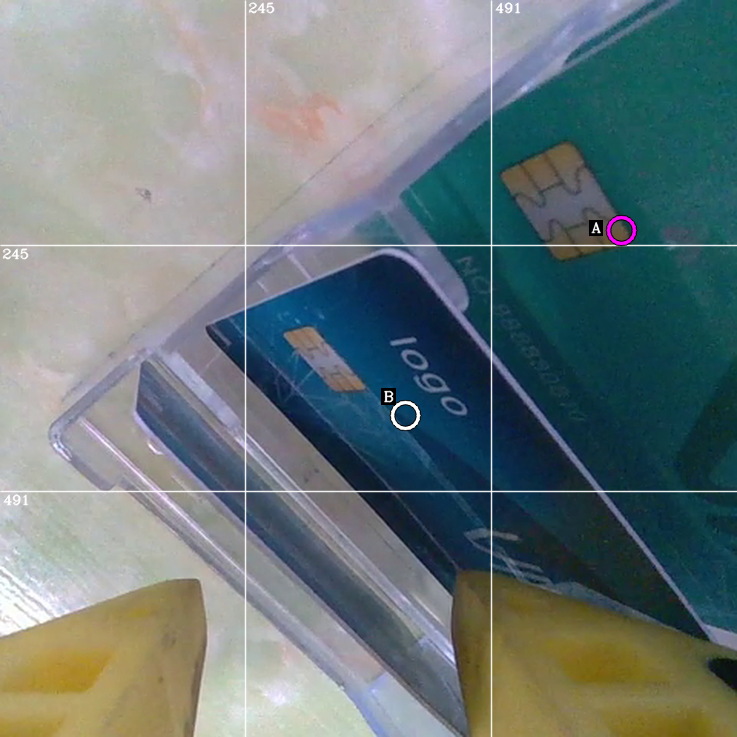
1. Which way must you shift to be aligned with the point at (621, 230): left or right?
right
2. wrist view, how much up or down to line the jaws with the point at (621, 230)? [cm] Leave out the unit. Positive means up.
6.1
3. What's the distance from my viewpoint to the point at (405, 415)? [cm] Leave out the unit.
7.3
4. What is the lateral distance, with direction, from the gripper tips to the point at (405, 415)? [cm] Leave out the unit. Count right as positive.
0.9
